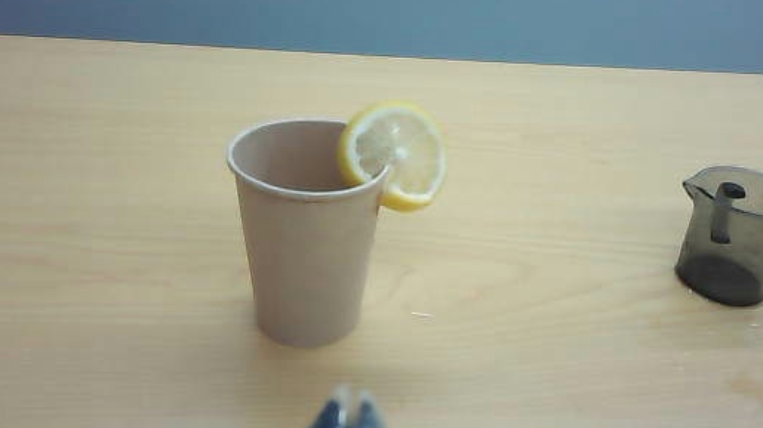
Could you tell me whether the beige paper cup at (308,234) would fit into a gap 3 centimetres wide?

no

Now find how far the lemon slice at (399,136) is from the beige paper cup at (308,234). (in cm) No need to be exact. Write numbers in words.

six centimetres

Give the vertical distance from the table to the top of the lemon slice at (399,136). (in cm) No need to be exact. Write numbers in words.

eleven centimetres

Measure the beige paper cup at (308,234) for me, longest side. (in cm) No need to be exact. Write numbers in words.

eleven centimetres

